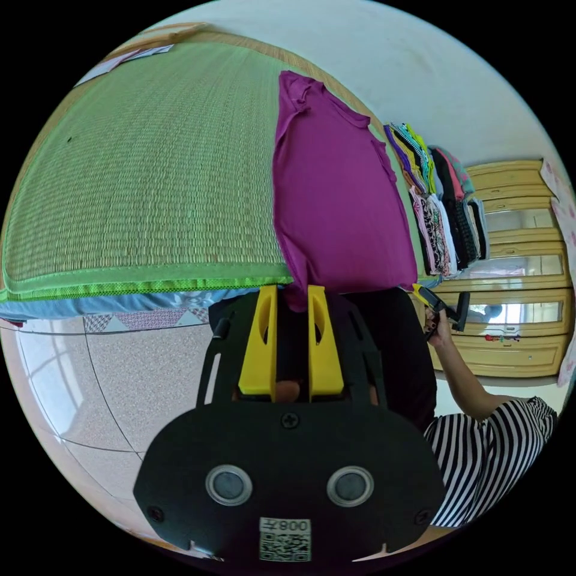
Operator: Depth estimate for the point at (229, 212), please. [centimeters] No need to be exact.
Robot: Looks like 16 cm.
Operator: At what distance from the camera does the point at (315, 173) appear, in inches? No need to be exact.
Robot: About 9 in from the camera.
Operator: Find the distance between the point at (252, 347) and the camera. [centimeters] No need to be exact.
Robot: The camera is 8 cm from the point at (252, 347).
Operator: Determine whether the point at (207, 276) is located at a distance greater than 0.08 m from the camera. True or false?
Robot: true
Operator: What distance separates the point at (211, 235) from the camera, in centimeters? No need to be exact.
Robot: Roughly 15 cm from the viewpoint.
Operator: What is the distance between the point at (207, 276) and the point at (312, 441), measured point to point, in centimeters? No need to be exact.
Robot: Straight line: 15 cm.
